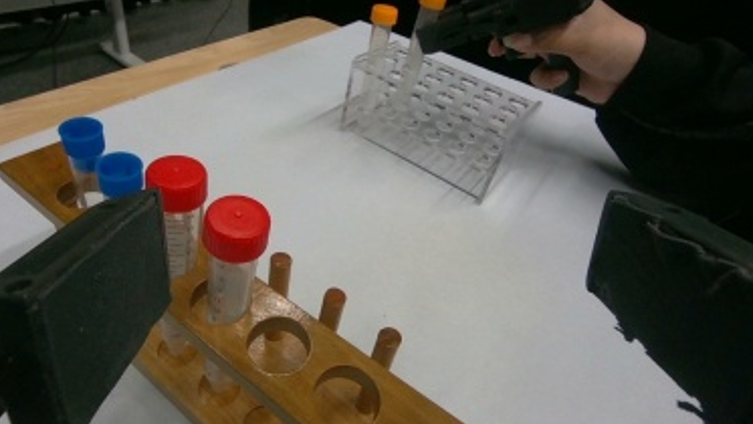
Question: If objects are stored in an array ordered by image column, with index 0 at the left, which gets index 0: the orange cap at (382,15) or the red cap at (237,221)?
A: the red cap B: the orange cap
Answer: A

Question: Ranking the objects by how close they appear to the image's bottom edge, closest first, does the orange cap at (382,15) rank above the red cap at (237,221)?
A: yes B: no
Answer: B

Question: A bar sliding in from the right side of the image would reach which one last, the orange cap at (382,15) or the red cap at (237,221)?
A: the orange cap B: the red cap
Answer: B

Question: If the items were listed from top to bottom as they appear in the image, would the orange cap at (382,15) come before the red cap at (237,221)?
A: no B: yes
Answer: B

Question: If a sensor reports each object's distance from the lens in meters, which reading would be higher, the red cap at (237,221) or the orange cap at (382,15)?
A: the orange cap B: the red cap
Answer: A

